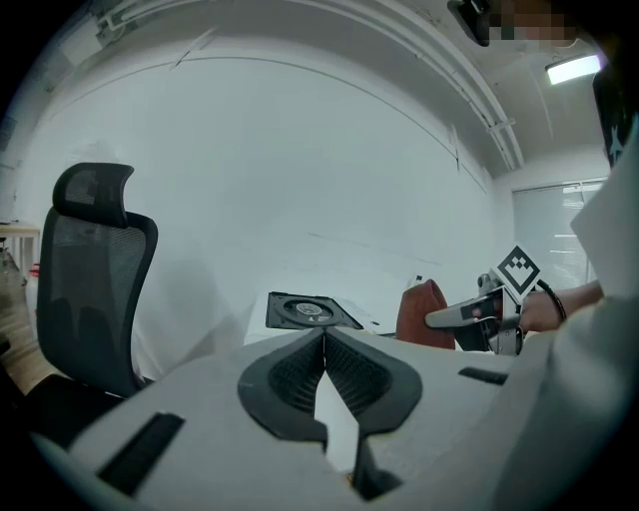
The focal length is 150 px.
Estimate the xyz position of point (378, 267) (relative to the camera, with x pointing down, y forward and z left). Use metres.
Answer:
(0.070, 0.795, -0.317)

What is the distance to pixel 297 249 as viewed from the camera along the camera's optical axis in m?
0.669

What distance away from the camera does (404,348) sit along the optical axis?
65mm

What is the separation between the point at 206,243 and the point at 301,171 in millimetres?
535

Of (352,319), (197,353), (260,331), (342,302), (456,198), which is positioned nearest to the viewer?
(260,331)

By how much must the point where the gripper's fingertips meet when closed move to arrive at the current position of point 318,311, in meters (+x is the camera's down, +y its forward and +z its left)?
(0.098, 0.277, 0.016)

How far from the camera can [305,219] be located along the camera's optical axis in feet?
2.195

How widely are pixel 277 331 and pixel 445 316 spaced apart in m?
0.282

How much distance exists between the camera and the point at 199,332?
56.0 centimetres

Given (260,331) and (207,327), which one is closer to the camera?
(260,331)

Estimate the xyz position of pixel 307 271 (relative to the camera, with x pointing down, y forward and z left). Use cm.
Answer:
(7.7, 68.7, 6.5)

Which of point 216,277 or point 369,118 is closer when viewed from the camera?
point 216,277

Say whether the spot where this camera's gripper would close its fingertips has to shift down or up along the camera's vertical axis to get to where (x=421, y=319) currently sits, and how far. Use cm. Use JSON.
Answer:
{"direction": "down", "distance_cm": 5.1}

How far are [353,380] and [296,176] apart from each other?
28.93 inches

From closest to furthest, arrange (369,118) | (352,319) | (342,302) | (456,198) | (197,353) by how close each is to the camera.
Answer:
1. (352,319)
2. (342,302)
3. (197,353)
4. (369,118)
5. (456,198)

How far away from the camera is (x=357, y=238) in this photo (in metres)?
0.747

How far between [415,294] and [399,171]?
88.9 cm

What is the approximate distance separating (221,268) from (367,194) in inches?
31.53

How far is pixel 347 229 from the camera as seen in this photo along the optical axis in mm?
729

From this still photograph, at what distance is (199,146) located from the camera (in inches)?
19.95

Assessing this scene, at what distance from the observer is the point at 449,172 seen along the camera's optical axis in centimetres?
99.3

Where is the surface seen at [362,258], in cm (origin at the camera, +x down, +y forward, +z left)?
(1.9, 76.3, -21.6)

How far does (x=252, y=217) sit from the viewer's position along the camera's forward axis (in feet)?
1.993

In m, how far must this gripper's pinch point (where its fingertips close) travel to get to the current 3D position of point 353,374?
0.045

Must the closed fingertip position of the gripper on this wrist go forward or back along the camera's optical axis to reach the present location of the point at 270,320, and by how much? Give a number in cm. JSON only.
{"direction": "forward", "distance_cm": 18.0}

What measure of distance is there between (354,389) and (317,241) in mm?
641

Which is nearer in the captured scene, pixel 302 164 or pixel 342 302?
pixel 342 302
